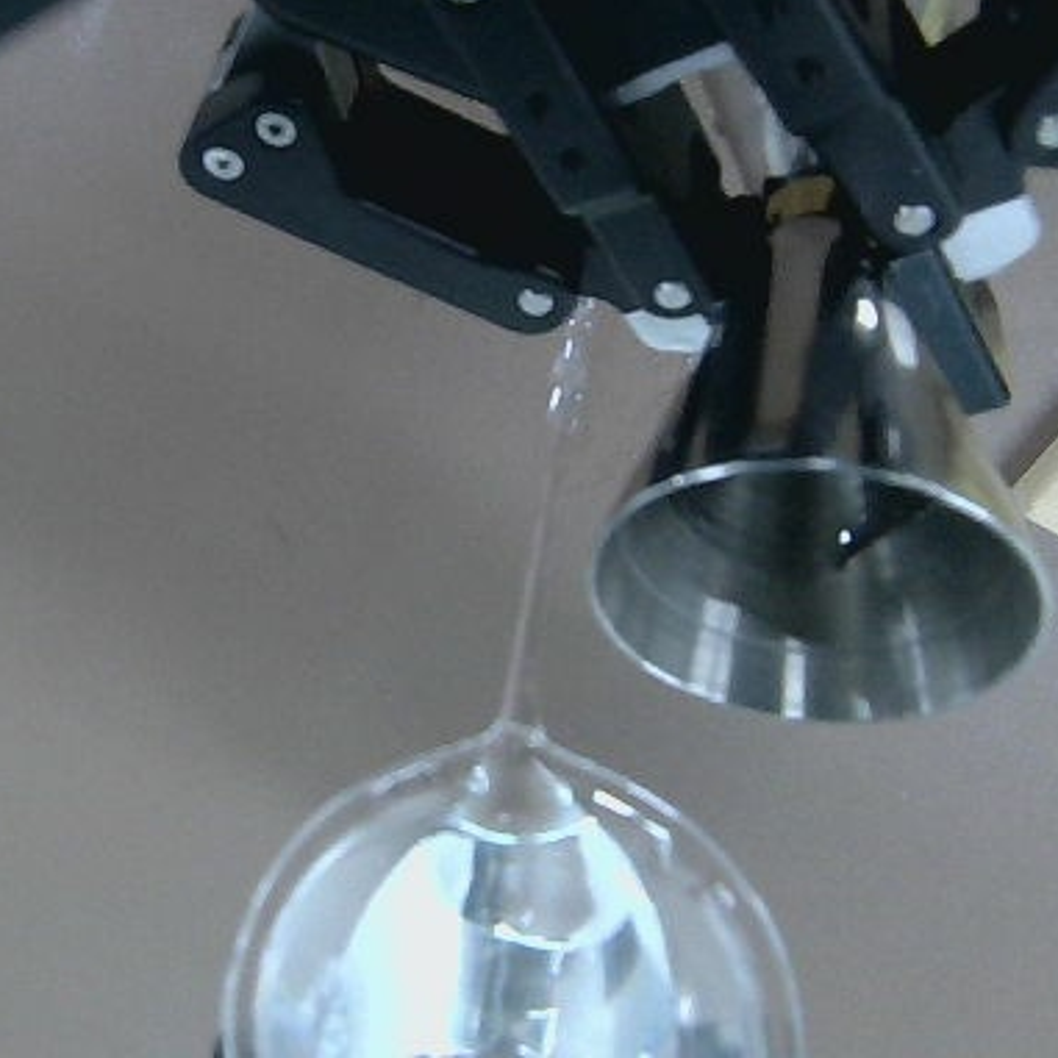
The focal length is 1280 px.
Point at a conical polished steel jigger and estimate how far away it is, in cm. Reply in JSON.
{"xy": [817, 556], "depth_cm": 17.9}
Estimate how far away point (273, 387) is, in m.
0.461
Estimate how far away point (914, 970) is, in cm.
49.7
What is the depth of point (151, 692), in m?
0.529
